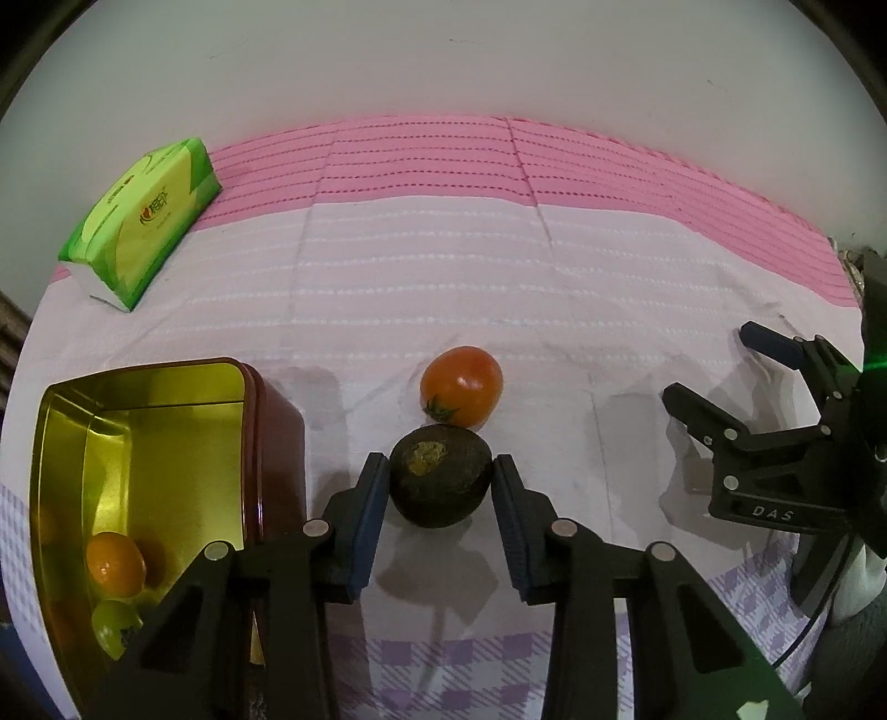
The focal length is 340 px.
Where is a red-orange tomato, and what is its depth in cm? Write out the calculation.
Pixel: (460, 388)
Opposite edges: (422, 377), (500, 393)
Apparent size = √((500 - 422)² + (393 - 377)²) = 80 px
Physical size ≈ 3.2 cm
Depth = focal length · physical size / apparent size = 340 · 3.2 / 80 = 13.6 cm
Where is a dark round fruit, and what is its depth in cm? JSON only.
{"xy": [442, 466], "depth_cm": 10.9}
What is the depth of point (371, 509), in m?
0.088
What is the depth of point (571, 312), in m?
0.175
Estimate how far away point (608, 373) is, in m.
0.161
